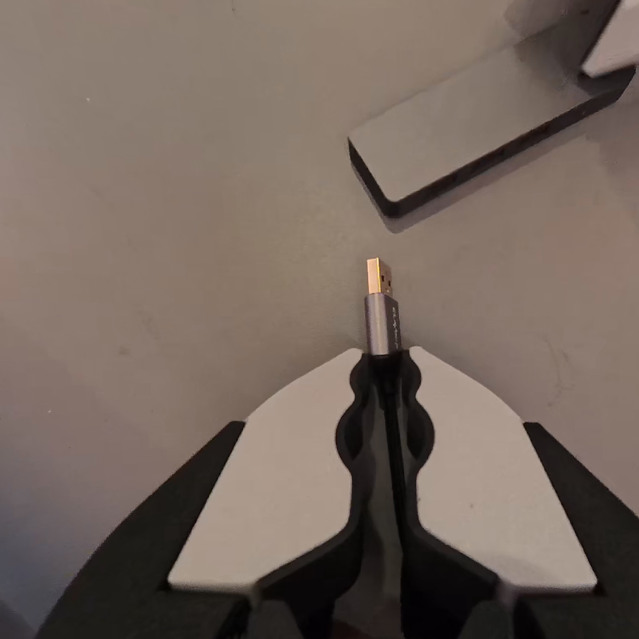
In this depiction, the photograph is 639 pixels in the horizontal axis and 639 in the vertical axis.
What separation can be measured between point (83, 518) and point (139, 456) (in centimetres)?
2.7

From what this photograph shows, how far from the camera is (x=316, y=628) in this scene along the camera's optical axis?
127 mm

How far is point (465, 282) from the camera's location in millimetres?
149

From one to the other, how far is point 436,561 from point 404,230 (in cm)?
12.0

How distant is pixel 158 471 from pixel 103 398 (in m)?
0.03

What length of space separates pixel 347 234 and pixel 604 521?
0.12 metres

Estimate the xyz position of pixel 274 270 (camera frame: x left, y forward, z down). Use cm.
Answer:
(1.3, 15.9, -1.6)

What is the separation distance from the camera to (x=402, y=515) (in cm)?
13.0

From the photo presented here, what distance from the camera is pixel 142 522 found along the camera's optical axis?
2.88 inches

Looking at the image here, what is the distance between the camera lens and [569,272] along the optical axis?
0.14m

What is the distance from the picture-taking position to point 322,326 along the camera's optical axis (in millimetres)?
152

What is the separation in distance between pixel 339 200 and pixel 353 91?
0.04 meters

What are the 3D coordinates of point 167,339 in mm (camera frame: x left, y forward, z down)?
(50, 157, 9)

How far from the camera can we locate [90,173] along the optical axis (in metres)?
0.17

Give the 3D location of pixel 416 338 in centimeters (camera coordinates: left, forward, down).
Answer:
(-3.6, 14.6, 0.7)

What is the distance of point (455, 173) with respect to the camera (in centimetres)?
15.2

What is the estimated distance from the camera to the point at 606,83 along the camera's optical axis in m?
0.15
